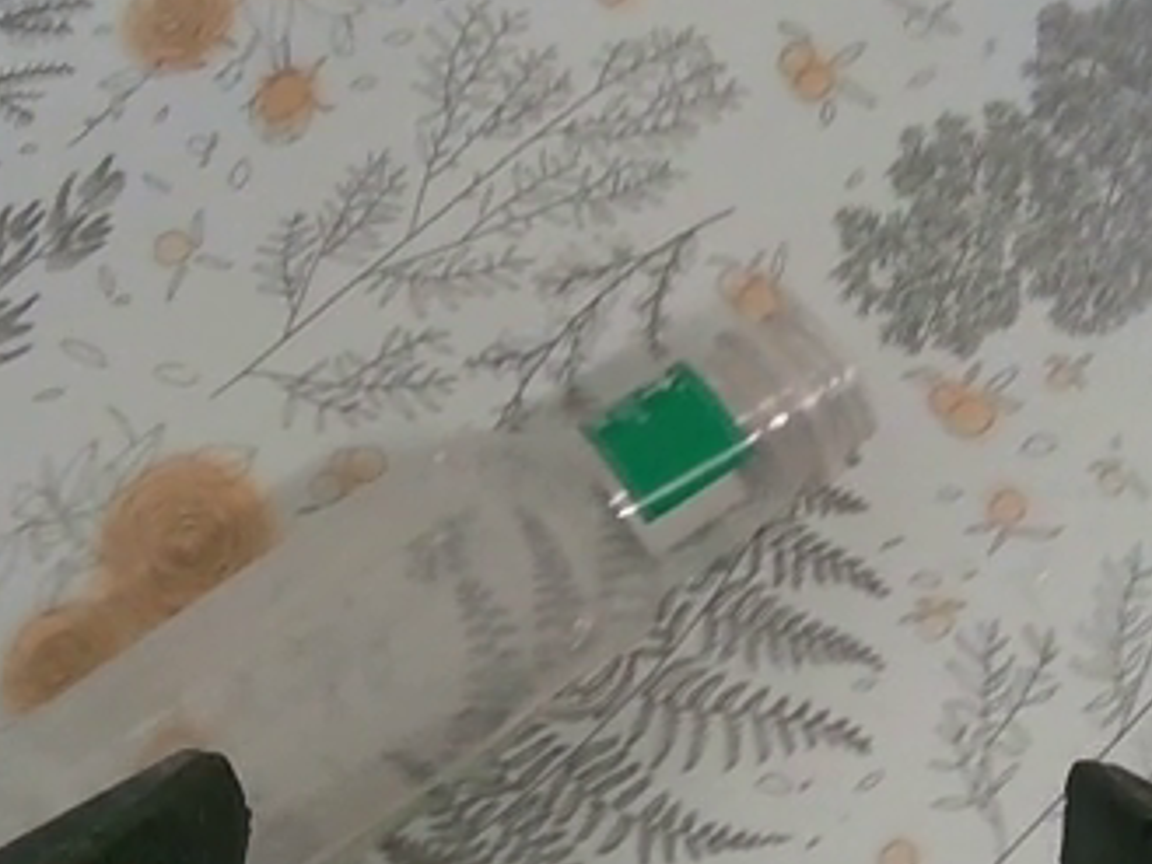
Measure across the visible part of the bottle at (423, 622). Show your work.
Real size ≈ 6.9 cm
Edge pixels: (343, 504), (500, 735)
Size in the image = √((500 − 343)² + (735 − 504)²) = 279 px
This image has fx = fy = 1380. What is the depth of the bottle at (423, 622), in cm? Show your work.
Distance from the camera = focal length × real size ÷ size in the image = 1380 × 6.9 ÷ 279 = 34.1 cm
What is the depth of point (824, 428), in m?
0.314
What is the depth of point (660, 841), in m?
0.324
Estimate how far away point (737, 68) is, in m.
0.353
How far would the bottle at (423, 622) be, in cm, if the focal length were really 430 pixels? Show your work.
Distance from the camera = focal length × real size ÷ size in the image = 430 × 6.9 ÷ 279 = 10.6 cm
